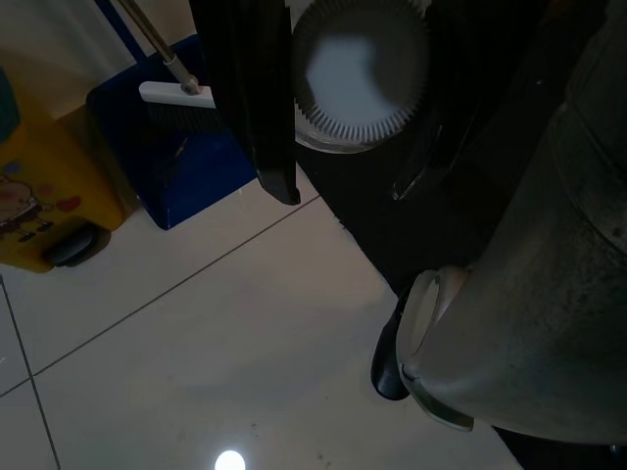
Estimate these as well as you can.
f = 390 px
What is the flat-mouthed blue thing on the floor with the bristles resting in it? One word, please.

Dustpan

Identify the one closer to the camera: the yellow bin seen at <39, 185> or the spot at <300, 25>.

the spot at <300, 25>

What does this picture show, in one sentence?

It shows a gripper holding a round, ridged pale object over a tiled floor, with cleaning tools and two bins nearby.

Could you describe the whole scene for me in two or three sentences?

A dark gripper holds a round, pale object with a ridged rim above a floor of glossy light tiles and a dark mat. A blue dustpan with a brush and a yellow bin with a cartoon picture stand on the left, and a large metallic pedal bin is on the right. The lighting is dim, with a bright spot of light reflected on the tiles.

